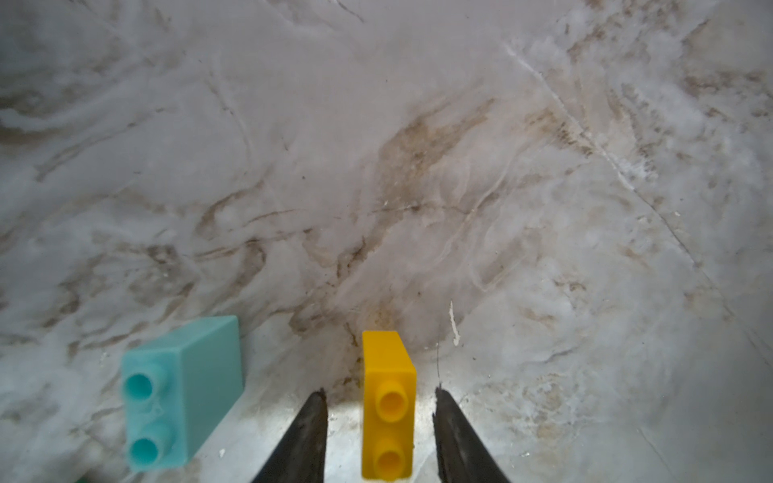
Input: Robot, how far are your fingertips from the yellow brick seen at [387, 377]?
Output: It measures 2.3cm.
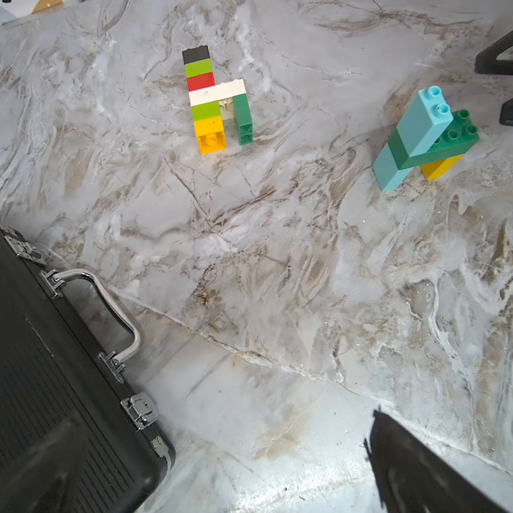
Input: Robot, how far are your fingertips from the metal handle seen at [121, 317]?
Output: It measures 22.9cm.
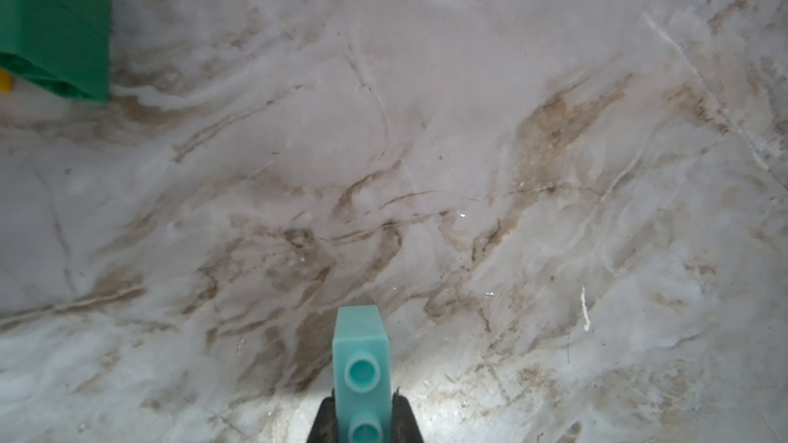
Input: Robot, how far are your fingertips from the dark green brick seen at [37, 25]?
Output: It measures 14.1cm.
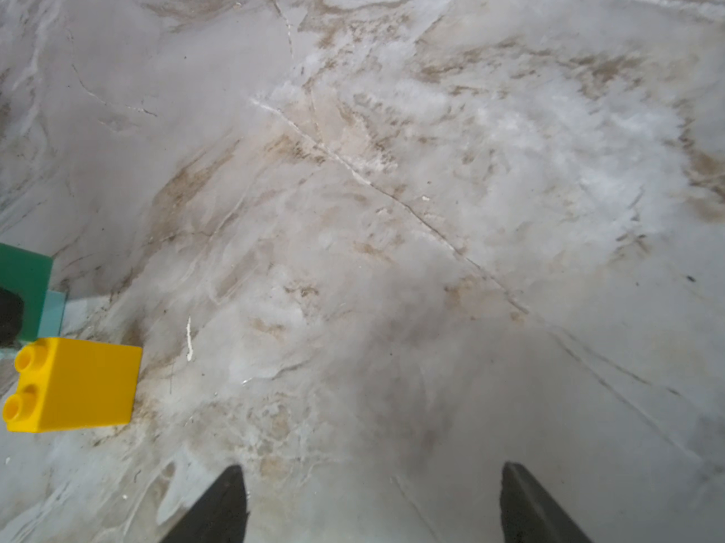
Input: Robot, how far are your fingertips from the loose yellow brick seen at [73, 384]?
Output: It measures 12.6cm.
